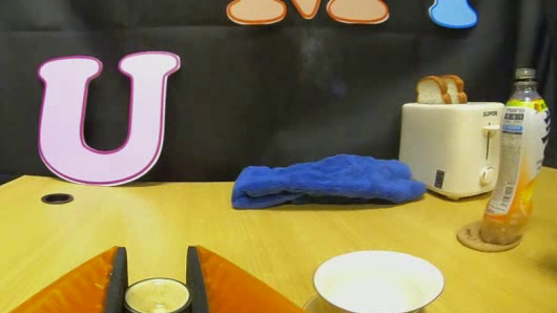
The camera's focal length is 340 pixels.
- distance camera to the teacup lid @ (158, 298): 10.8 cm
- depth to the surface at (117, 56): 57.7 cm
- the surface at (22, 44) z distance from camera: 49.4 cm
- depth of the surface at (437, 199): 52.8 cm
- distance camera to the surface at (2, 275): 21.8 cm
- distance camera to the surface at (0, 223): 31.9 cm
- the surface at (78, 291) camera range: 9.6 cm
